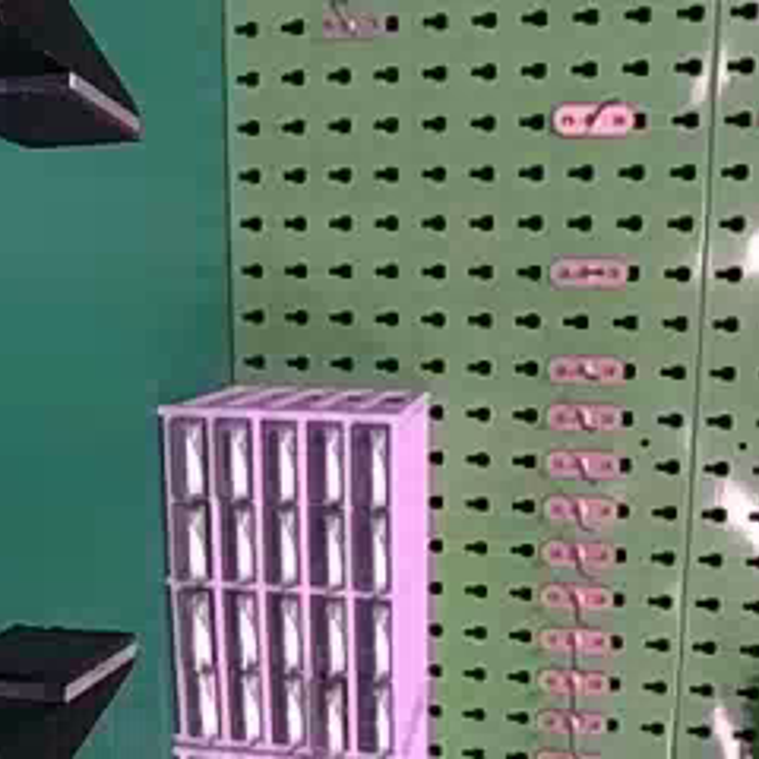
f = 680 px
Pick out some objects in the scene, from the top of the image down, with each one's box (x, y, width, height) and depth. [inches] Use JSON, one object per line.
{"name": "pink pegboard hook", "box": [550, 101, 89, 38], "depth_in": 26.3}
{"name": "pink pegboard hook", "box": [550, 256, 79, 35], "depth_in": 27.3}
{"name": "pink pegboard hook", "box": [550, 357, 79, 29], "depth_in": 27.9}
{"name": "pink drawer cabinet", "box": [161, 386, 269, 373], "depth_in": 23.4}
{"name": "pink pegboard hook", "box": [547, 405, 76, 28], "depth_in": 28.1}
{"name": "pink pegboard hook", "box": [547, 449, 79, 32], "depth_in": 28.3}
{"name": "pink pegboard hook", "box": [547, 497, 73, 34], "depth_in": 28.4}
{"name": "pink pegboard hook", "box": [544, 541, 73, 31], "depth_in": 28.7}
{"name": "pink pegboard hook", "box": [541, 585, 73, 29], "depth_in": 29.1}
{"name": "pink pegboard hook", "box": [538, 629, 79, 29], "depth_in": 29.2}
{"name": "pink pegboard hook", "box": [538, 670, 76, 26], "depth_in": 29.6}
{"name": "pink pegboard hook", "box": [538, 708, 72, 29], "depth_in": 29.8}

